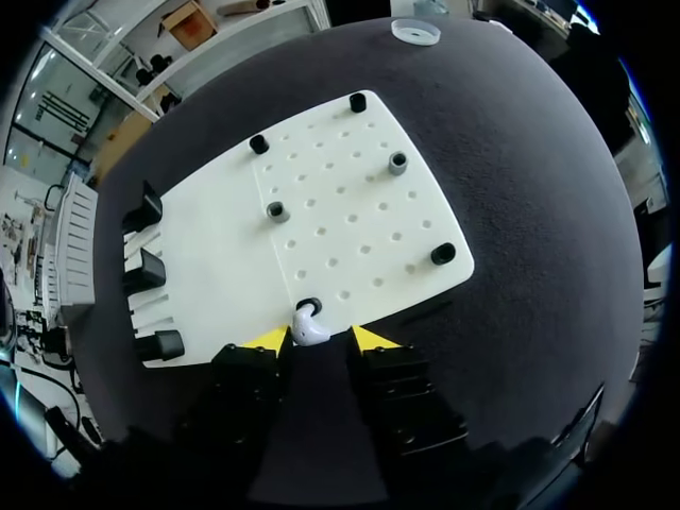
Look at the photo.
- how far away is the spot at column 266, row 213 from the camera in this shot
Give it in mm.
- I'd say 146 mm.
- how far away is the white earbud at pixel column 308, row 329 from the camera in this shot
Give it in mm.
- Maybe 101 mm.
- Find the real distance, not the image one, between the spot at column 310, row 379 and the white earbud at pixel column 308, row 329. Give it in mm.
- approx 51 mm
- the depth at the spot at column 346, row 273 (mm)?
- Roughly 129 mm.
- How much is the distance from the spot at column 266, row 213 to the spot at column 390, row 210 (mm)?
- 81 mm
